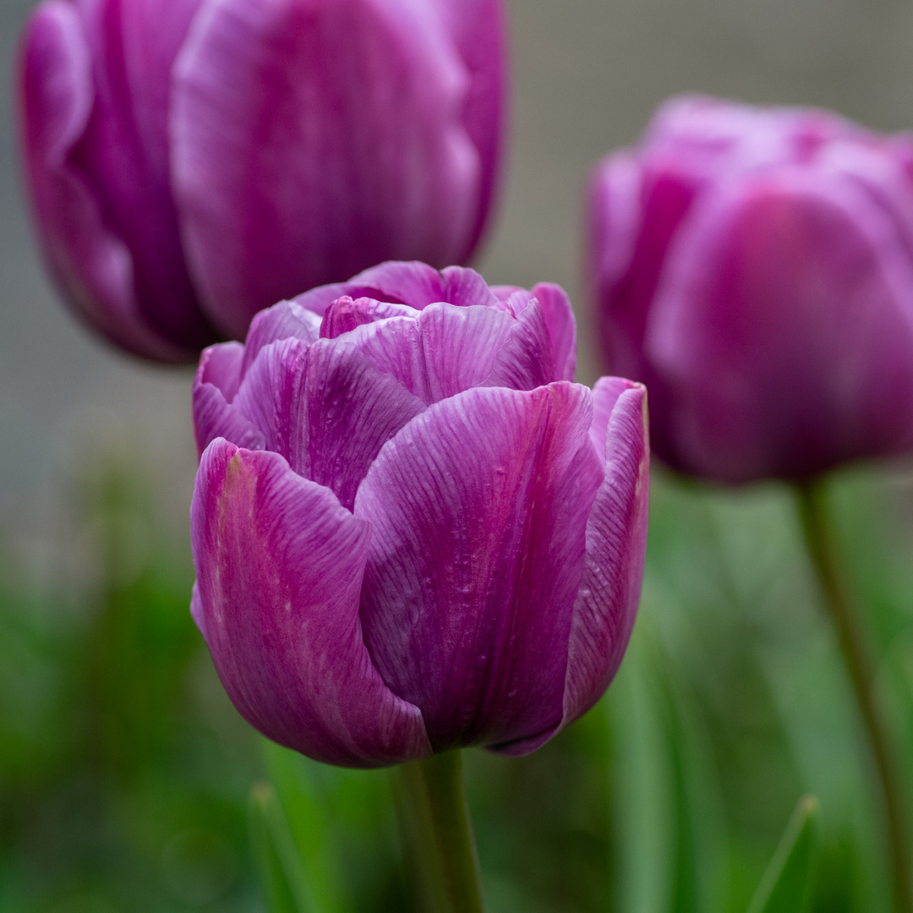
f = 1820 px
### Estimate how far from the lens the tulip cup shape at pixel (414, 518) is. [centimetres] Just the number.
21.8

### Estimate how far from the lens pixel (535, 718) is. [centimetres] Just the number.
23.0

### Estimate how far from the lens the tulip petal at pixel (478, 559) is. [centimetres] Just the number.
21.9

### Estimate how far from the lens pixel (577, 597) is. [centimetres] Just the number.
22.1

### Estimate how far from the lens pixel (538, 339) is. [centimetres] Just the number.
22.1

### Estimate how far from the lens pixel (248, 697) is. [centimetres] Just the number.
22.2

